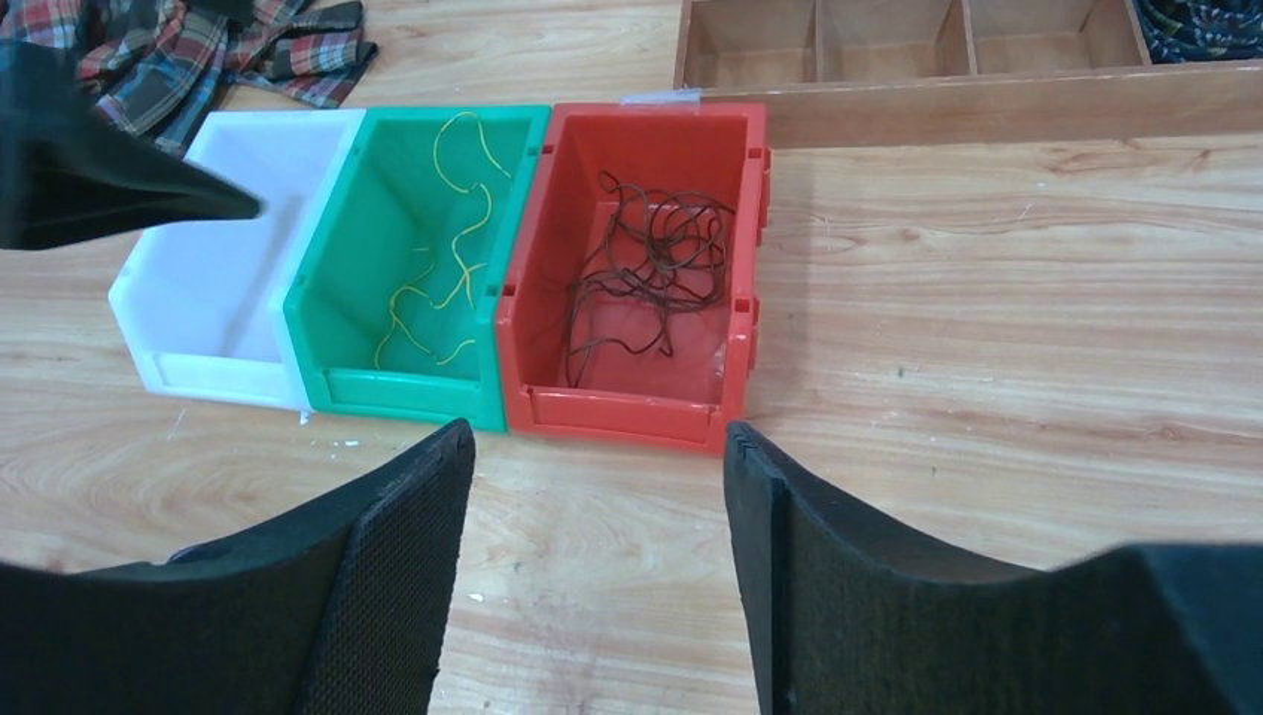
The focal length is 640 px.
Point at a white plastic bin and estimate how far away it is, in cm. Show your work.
Position in the image: (198, 289)
Edges: (200, 398), (254, 111)
Apparent size = √((254 - 200)² + (398 - 111)²) = 292 px
Actual size ≈ 18.7 cm
Distance = focal length · actual size / apparent size = 640 · 18.7 / 292 = 41.0 cm
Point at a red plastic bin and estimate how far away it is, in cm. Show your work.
Position in the image: (656, 160)
Edges: (616, 440), (647, 108)
Apparent size = √((647 - 616)² + (440 - 108)²) = 333 px
Actual size ≈ 18.0 cm
Distance = focal length · actual size / apparent size = 640 · 18.0 / 333 = 34.6 cm
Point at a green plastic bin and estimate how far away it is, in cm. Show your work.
Position in the image: (396, 215)
Edges: (388, 418), (431, 108)
Apparent size = √((431 - 388)² + (418 - 108)²) = 313 px
Actual size ≈ 18.3 cm
Distance = focal length · actual size / apparent size = 640 · 18.3 / 313 = 37.4 cm
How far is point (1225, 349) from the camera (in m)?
0.32
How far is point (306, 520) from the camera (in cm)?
8.7
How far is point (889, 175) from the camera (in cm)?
39.6
